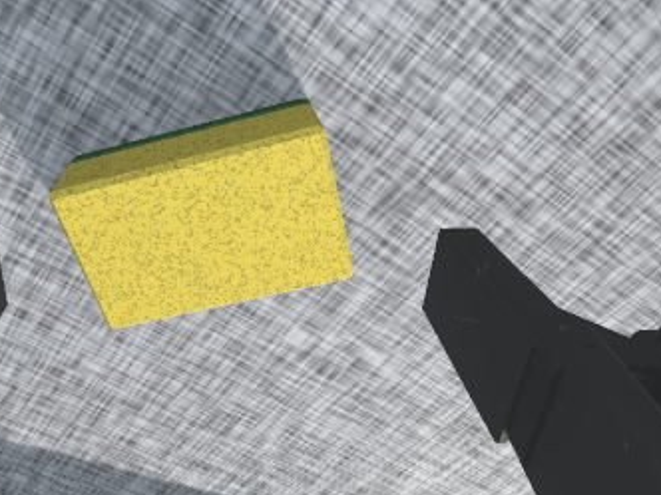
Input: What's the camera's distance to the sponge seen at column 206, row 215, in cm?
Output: It's about 15.7 cm away.
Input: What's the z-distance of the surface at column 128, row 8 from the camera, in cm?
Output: I'd say 14.4 cm.
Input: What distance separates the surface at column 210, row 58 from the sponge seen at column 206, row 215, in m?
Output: Close to 0.054 m.
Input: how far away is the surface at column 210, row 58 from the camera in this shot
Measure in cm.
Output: That's 15.9 cm.
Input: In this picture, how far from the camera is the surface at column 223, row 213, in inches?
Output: Depth: 6.2 in.
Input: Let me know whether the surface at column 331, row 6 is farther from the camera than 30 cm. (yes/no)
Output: no
